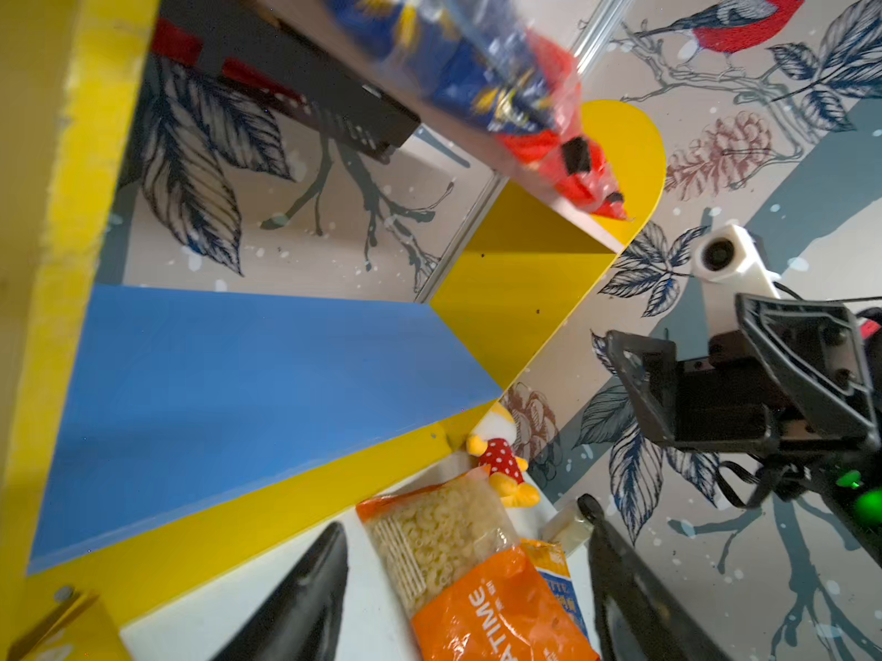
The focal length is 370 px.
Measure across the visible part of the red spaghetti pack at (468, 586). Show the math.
Real span ≈ 15.1 cm
Endpoints: (407, 614), (528, 559)
Apparent span = √((528 − 407)² + (614 − 559)²) = 133 px
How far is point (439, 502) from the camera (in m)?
0.46
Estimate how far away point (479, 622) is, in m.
0.38
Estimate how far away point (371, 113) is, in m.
0.36
